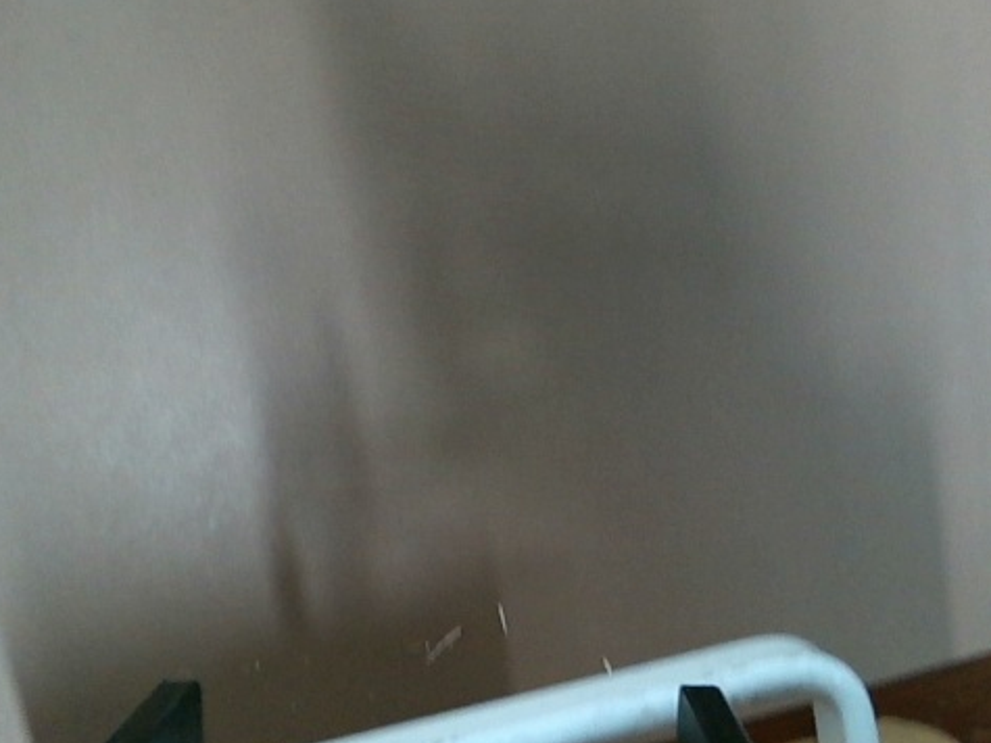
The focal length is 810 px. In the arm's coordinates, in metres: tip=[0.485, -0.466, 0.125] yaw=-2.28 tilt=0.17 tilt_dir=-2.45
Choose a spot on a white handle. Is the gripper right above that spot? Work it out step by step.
White handle: pixel (526, 733)
Spot straight below the gripper: (402, 526)
Gap right in the picture ≈ 0.018 m
Gap up in the picture ≈ -0.011 m
Picture right, in the arm's axes = (cos(yaw), sin(yaw)) = (cos(-2.28), sin(-2.28)) = (-0.651, -0.759)
Picture up, in the arm's axes = (-sin(yaw), cos(yaw)) = (0.759, -0.651)
Move = gap right × picture right + gap up × picture up = 0.018 × (-0.651, -0.759) + (-0.011) × (0.759, -0.651) = (-0.020, -0.007) m
New position = tip + move = (0.485, -0.466) + (-0.020, -0.007) = (0.465, -0.473) m
Length of the move = √((-0.020)² + (-0.007)²) = 0.021 m
Lined up (within 0.02 m)? 0.021 ≥ 0.02, so no
